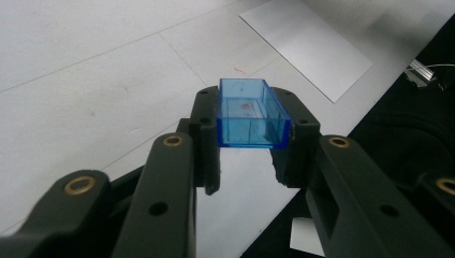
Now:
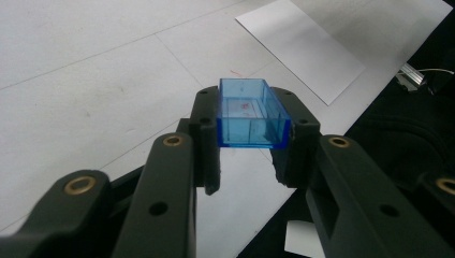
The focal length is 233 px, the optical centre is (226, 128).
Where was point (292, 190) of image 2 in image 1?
[296, 190]
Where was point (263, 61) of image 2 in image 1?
[267, 59]
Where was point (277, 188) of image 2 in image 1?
[280, 188]
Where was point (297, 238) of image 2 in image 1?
[303, 235]
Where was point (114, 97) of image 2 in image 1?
[118, 96]
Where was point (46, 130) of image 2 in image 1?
[52, 130]
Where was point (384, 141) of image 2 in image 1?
[392, 139]
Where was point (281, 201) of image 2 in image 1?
[286, 200]
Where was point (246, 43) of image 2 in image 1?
[250, 40]
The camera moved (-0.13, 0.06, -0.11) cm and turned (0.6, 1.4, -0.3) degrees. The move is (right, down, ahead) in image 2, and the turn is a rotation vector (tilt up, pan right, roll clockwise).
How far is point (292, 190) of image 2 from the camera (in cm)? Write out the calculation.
In image 1: (296, 190)
Lens distortion: small
With the camera's turn undone = (296, 190) rotated by (-0.6, -1.4, 0.3) degrees = (290, 193)
Disparity in y = 193 − 190 = 3 px, too small to triangulate
Estimated depth ≈ 19.4 cm
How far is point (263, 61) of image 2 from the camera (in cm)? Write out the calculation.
In image 1: (267, 59)
Lens distortion: small
With the camera's turn undone = (267, 59) rotated by (-0.6, -1.4, 0.3) degrees = (261, 62)
Disparity in x = 261 − 263 = -2 px, too small to triangulate
Estimated depth ≈ 25.4 cm
